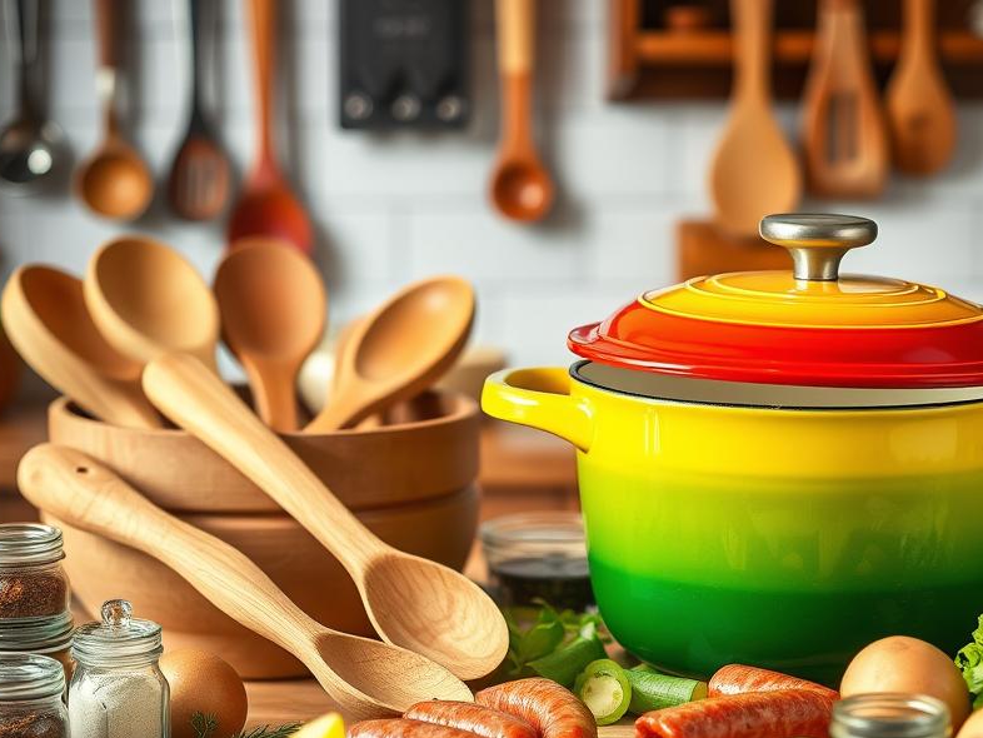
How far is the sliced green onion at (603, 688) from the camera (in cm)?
117.7
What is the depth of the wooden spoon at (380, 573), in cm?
119.4
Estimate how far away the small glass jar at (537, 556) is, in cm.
146.2
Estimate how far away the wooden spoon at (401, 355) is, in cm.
141.4
